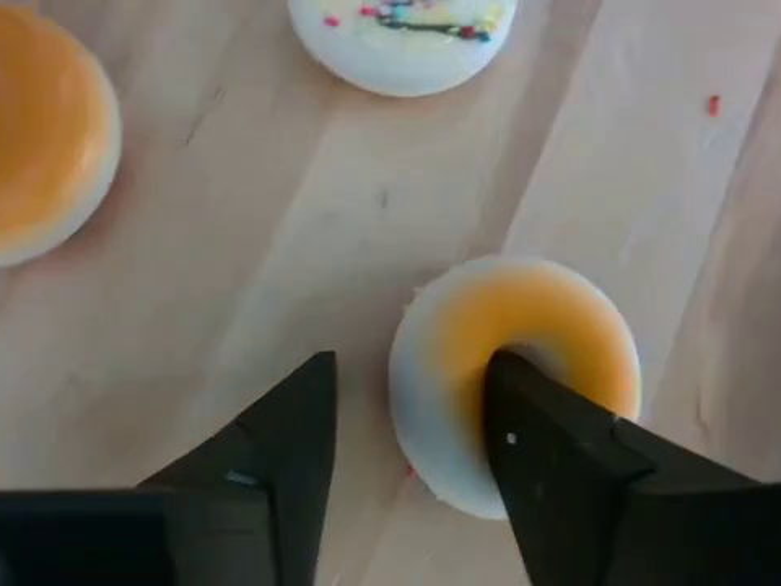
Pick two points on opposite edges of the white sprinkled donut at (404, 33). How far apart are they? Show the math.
Physical size ≈ 3.8 cm
Opposite edges: (306, 48), (498, 48)
Size in the image = 498 - 306 = 192 px
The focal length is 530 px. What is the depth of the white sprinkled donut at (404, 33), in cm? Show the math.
Distance = focal length × physical size / size in the image = 530 × 3.8 / 192 = 10.5 cm
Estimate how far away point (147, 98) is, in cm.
10.9
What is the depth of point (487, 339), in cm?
8.8
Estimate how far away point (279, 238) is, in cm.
10.7
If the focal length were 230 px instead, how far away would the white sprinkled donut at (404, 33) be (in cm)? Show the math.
Distance = focal length × physical size / size in the image = 230 × 3.8 / 192 = 4.6 cm
